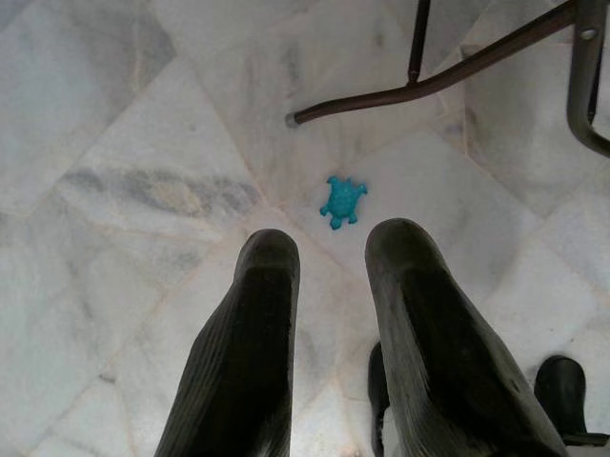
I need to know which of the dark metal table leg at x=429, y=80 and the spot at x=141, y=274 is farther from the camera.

spot at x=141, y=274

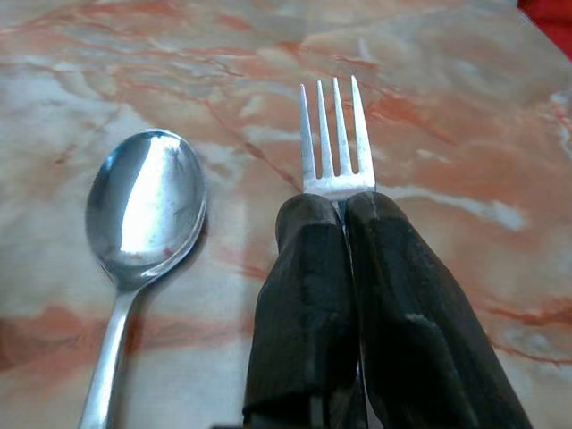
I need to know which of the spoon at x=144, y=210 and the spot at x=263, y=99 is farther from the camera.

spot at x=263, y=99

